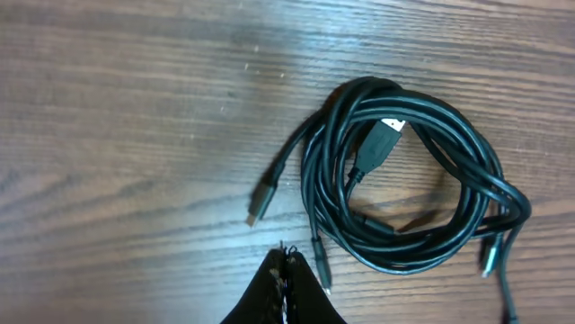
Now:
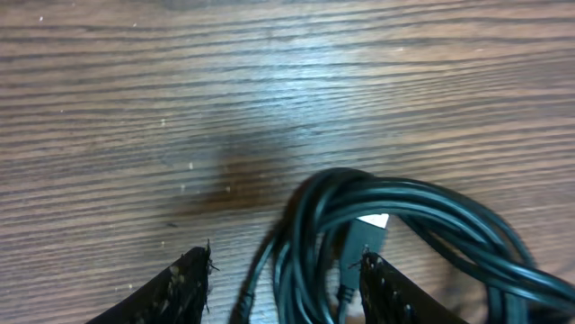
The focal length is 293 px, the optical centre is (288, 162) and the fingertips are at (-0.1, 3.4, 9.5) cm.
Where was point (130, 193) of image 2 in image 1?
[204, 62]
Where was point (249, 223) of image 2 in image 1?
[293, 108]
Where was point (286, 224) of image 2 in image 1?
[324, 113]
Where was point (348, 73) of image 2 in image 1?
out of view
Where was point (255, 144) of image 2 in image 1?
[312, 42]
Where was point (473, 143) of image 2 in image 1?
[493, 84]
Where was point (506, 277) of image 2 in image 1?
[480, 182]
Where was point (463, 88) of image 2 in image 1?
[502, 32]
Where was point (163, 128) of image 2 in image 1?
[240, 10]
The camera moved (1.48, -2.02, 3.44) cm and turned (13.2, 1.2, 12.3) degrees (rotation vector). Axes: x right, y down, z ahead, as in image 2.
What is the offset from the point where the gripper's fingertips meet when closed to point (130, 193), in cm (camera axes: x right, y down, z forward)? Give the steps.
Same point in image 1: (204, 62)
Lens distortion: small
Corrected for the turn = (204, 62) rotated by (-13.2, -1.2, -12.3) degrees = (189, 152)
Parallax in x = 189 − 130 = 59 px
Pixels from centre = 189 − 288 = -99 px
Depth = (focal length × move right − pixels from centre × move ahead) ÷ parallax = (293 × 1.48 − (-99) × 3.44) ÷ 59 = (433.64 − (-340.56)) ÷ 59 = 774.2 ÷ 59 = 13.1 cm
Right of the camera = (x − centre x) × depth ÷ focal length = (130 − 288) × 13.1 ÷ 293 = -7.1 cm
Down from the camera = (y − centre y) × depth ÷ focal length = (193 − 162) × 13.1 ÷ 293 = 1.4 cm
Offset = (right, down, depth) − fingertips = (-7.1, 1.4, 13.1) − (-0.1, 3.4, 9.5) = (-7.0, -2.0, 3.6) cm
Is that point where the fingertips would close? no
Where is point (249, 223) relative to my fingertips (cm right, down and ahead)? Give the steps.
Same point in image 1: (293, 108)
Lens distortion: small
Corrected for the turn = (293, 108) rotated by (-13.2, -1.2, -12.3) degrees = (283, 176)
Parallax in y = 176 − 223 = -47 px
Pixels from centre = 176 − 162 = 14 px
Depth = (focal length × move down − pixels from centre × move ahead) ÷ parallax = (293 × (-2.02) − 14 × 3.44) ÷ (-47) = (-591.86 − 48.16) ÷ (-47) = -640.02 ÷ (-47) = 13.6 cm
Right of the camera = (x − centre x) × depth ÷ focal length = (249 − 288) × 13.6 ÷ 293 = -1.8 cm
Down from the camera = (y − centre y) × depth ÷ focal length = (223 − 162) × 13.6 ÷ 293 = 2.8 cm
Offset = (right, down, depth) − fingertips = (-1.8, 2.8, 13.6) − (-0.1, 3.4, 9.5) = (-1.7, -0.6, 4.1) cm
Is that point where the fingertips would close? no
